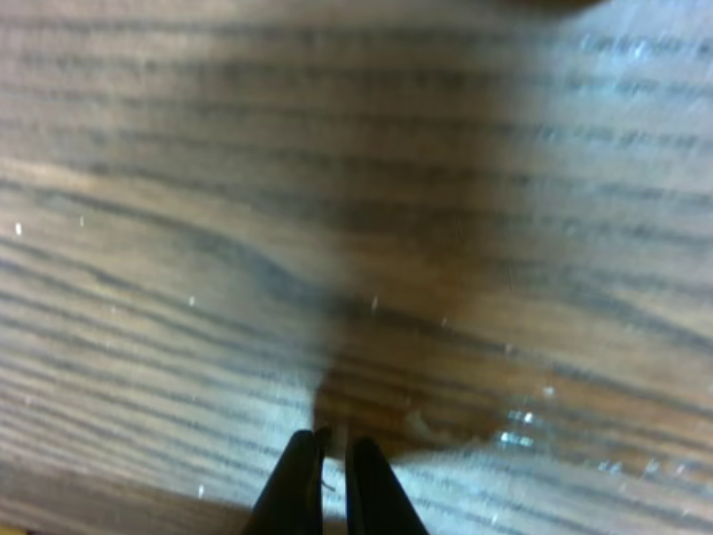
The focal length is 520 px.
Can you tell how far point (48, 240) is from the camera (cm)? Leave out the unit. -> 10.0
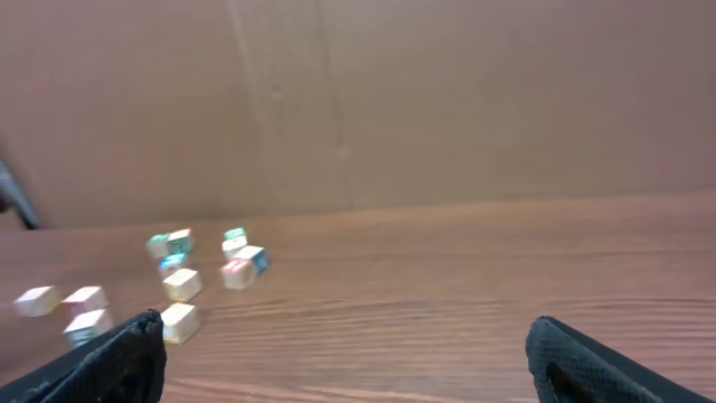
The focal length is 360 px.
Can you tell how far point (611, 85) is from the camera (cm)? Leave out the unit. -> 50.2
